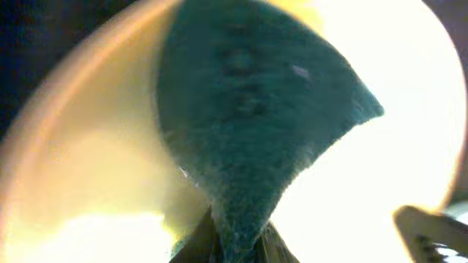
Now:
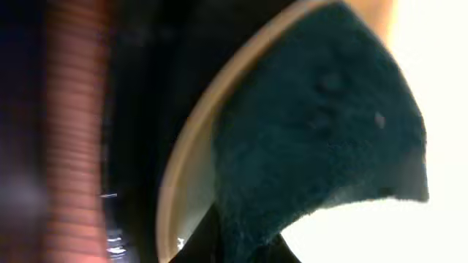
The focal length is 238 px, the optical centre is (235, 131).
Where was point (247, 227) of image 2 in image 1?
on the gripper
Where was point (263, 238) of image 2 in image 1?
on the gripper
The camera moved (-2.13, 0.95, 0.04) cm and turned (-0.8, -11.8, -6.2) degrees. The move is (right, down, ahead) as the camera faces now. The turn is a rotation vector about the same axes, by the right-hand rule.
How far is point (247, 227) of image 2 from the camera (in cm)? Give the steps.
In image 1: it moves with the camera, so can't triangulate
Depth by eye ≈ 7.2 cm
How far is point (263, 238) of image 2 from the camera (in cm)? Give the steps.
In image 1: it moves with the camera, so can't triangulate
Depth by eye ≈ 6.6 cm
